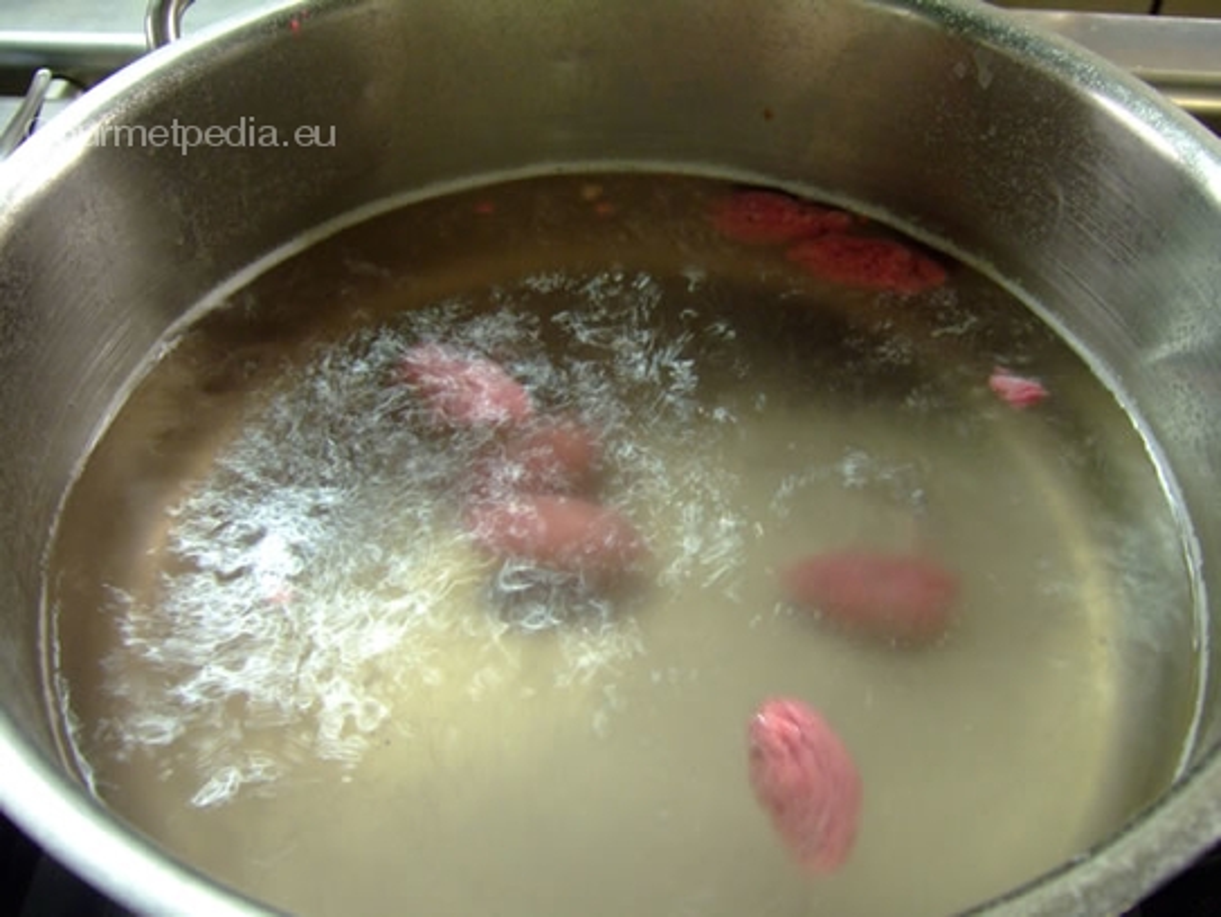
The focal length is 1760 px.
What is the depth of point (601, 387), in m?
0.44
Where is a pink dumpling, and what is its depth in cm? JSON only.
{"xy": [558, 533], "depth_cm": 41.0}
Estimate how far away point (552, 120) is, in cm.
48.7
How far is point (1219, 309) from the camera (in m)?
0.41
